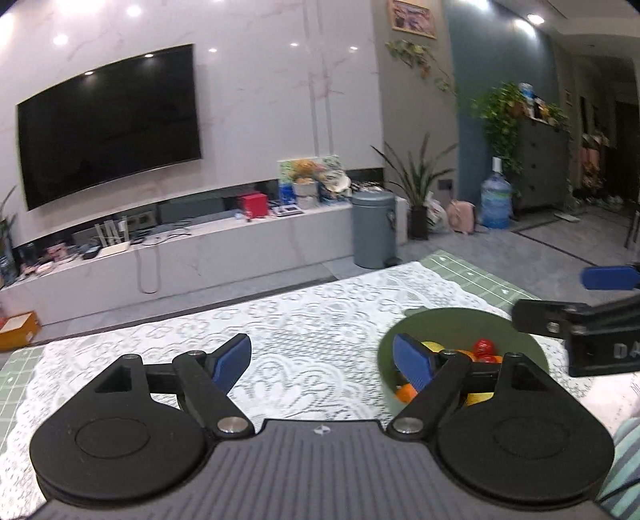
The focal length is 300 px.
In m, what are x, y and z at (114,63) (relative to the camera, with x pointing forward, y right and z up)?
(1.060, -1.154, 1.141)

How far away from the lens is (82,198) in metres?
1.329

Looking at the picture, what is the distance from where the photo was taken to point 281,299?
0.586 meters

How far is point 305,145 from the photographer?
1.757 m

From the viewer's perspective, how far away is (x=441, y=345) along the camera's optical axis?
364 millimetres

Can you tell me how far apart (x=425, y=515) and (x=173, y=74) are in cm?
181.9

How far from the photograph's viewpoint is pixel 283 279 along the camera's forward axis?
5.337 ft

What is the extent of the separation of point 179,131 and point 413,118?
5.193 ft

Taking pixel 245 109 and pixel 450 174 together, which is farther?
pixel 450 174

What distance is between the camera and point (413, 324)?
0.357 meters

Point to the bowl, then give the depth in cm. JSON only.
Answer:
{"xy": [448, 324], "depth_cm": 36.2}

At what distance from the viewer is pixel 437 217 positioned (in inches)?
79.30

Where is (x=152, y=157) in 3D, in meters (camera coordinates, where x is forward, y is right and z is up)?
(1.368, -0.927, 0.603)

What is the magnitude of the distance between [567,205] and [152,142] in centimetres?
402.0

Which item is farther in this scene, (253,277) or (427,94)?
(427,94)

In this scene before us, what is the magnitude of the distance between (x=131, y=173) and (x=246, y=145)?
0.696m

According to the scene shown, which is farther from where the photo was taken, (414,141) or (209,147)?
(414,141)

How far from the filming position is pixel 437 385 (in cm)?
7.8
